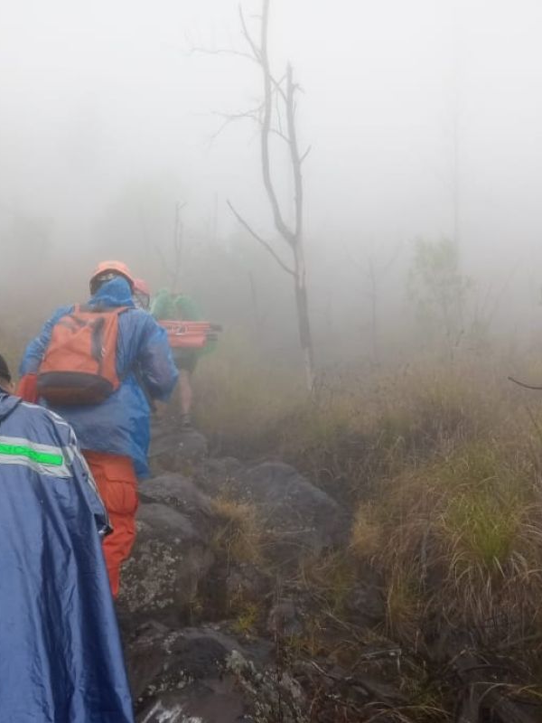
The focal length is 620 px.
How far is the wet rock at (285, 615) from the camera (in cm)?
348.8
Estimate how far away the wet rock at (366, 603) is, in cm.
365.8
